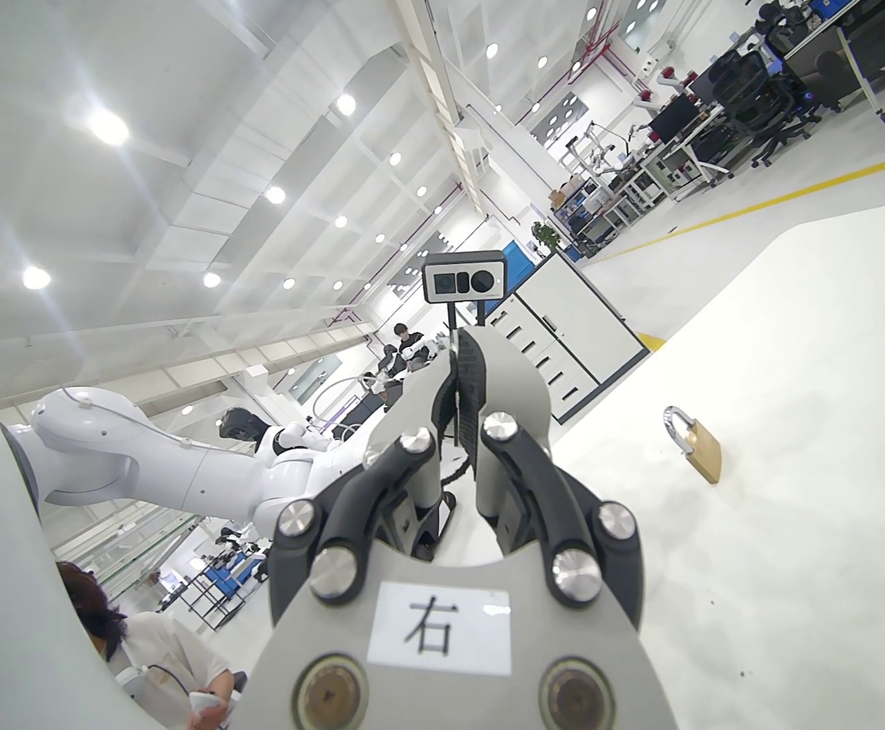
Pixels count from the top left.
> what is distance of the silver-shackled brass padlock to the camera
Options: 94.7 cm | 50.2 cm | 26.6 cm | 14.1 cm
26.6 cm
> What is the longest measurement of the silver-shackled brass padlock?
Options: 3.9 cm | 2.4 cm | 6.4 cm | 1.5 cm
6.4 cm
